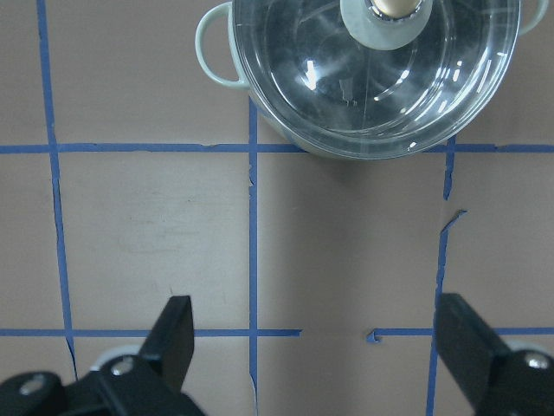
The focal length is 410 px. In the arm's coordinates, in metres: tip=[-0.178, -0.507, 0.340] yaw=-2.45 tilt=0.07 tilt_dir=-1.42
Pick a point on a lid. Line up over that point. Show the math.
Lid: pixel (372, 87)
Going straight down, the gripper lands at: (290, 197)
Gap right in the image ≈ 0.089 m
Gap up in the image ≈ 0.123 m
Image right, in the arm's axes = (cos(yaw), sin(yaw)) = (cos(-2.45), sin(-2.45)) = (-0.770, -0.638)
Image up, in the arm's axes = (-sin(yaw), cos(yaw)) = (0.638, -0.770)
Move = gap right * image right + gap up * image up = 0.089 * (-0.770, -0.638) + 0.123 * (0.638, -0.770) = (0.010, -0.151) m
New position = tip + move = (-0.178, -0.507) + (0.010, -0.151) = (-0.168, -0.658) m
Distance to move = sqrt(0.010^2 + (-0.151)^2) = 0.151 m
Already lined up (within 0.02 m)? 0.151 >= 0.02, so no
